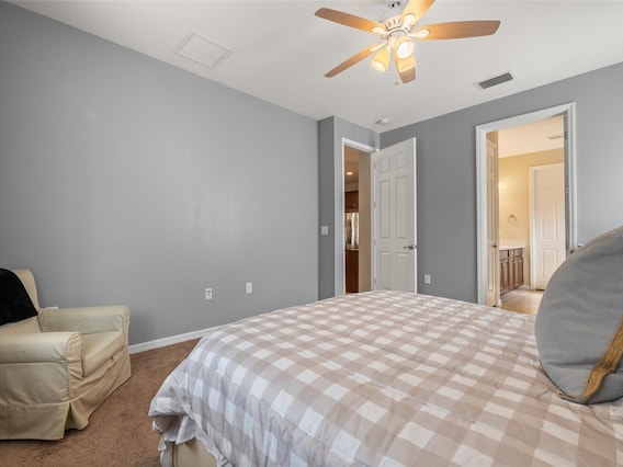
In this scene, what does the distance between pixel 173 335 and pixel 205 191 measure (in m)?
1.48

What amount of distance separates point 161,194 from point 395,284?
3.15m

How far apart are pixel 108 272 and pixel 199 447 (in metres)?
1.93

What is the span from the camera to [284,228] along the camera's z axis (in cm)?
381

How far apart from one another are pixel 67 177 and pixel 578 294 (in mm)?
3065

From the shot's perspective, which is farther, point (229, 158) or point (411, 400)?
point (229, 158)

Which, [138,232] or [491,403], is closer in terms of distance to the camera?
[491,403]

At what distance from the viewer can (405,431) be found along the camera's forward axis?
67 centimetres

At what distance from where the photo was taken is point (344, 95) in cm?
351

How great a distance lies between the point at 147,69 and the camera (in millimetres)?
2698

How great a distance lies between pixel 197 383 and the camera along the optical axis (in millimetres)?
1070

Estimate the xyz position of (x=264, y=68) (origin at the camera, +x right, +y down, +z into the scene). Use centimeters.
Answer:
(-46, -162, 291)

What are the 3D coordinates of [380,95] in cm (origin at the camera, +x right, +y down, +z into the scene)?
(79, -160, 352)

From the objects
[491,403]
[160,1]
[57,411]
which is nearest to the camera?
[491,403]

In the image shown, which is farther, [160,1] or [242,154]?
[242,154]

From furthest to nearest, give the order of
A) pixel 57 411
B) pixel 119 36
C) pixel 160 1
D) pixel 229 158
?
1. pixel 229 158
2. pixel 119 36
3. pixel 160 1
4. pixel 57 411

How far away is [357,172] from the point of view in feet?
23.0

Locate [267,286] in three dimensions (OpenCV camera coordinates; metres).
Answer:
(-0.55, 0.65, 3.62)

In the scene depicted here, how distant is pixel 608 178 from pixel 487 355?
313cm

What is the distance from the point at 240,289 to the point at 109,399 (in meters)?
1.62

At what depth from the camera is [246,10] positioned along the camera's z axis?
2140 mm

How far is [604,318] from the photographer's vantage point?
0.76 metres

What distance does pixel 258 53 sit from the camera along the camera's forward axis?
2.66 metres
